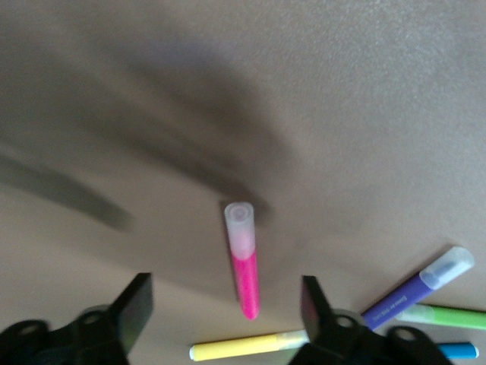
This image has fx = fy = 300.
Is the gripper going to be short of the marker at [456, 261] even after moving 20 mm in the direction it points? Answer: Yes.
Does aligning the hand with the marker at [456, 261] involve moving right? Answer: Yes.
How far is the marker at [456, 261] from the tool's pointing line, up or down, in the wrist camera image? A rough figure will do. Answer: Up: 7 mm.
